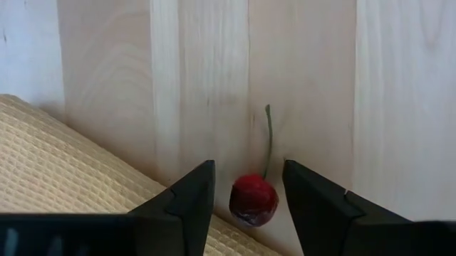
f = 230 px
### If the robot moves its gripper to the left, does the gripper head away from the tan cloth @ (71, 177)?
nope

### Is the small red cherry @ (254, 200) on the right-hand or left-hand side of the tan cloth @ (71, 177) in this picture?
right

